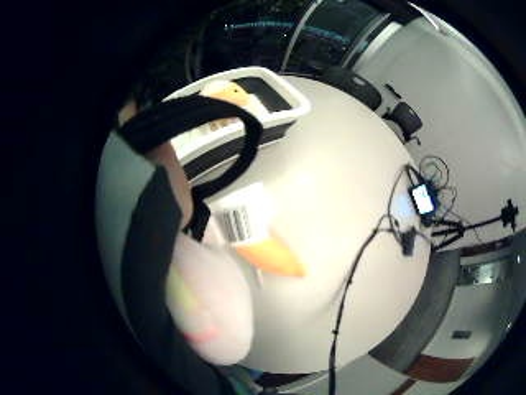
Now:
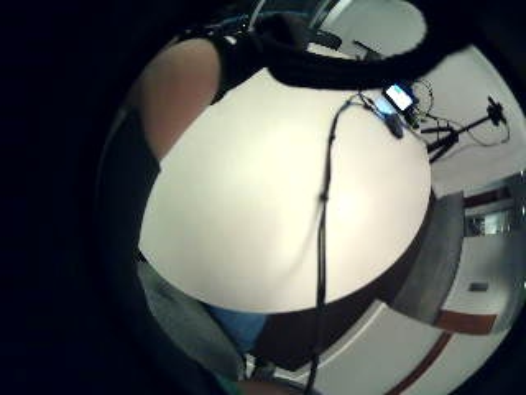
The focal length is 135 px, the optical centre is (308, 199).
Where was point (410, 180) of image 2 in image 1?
[403, 294]
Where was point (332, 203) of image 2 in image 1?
[339, 330]
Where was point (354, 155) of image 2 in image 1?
[364, 295]
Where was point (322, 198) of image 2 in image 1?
[334, 332]
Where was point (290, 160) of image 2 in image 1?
[317, 310]
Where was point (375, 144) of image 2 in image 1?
[385, 275]
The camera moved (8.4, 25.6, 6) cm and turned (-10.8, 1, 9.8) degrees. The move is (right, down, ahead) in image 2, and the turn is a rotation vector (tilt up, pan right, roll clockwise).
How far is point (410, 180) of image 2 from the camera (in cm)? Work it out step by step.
In image 1: (403, 294)
Lens distortion: too large to triangulate
Depth by eye ≈ 29.8 cm
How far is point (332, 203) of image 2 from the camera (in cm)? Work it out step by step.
In image 1: (339, 330)
Lens distortion: too large to triangulate
Depth by eye ≈ 21.7 cm
